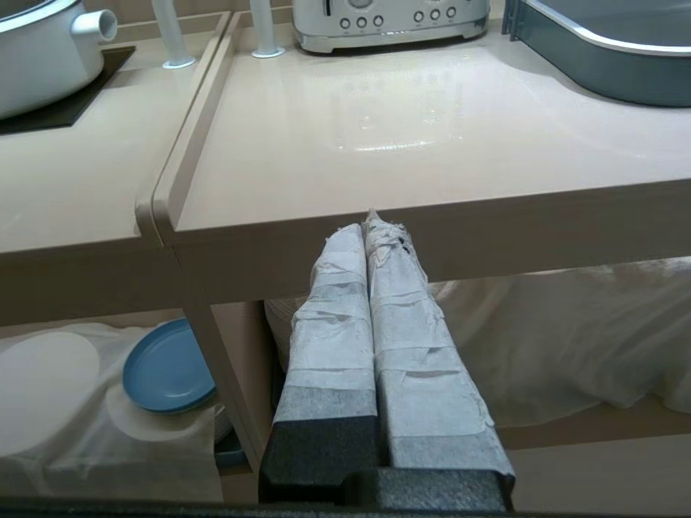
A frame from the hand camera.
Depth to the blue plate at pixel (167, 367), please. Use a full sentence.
The blue plate at pixel (167, 367) is at a depth of 0.790 meters.
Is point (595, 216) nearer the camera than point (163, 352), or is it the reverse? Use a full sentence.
Between point (595, 216) and point (163, 352), the lens is nearest to point (595, 216).
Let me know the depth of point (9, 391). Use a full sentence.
Measured from the camera, point (9, 391) is 0.776 meters away.
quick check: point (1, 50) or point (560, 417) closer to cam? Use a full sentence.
Measured from the camera, the closer of point (1, 50) and point (560, 417) is point (1, 50).
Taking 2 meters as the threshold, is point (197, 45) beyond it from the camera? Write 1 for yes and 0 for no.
0
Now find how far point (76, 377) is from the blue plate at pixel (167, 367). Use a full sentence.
The straight-line distance between the blue plate at pixel (167, 367) and point (76, 377) is 0.163 meters.
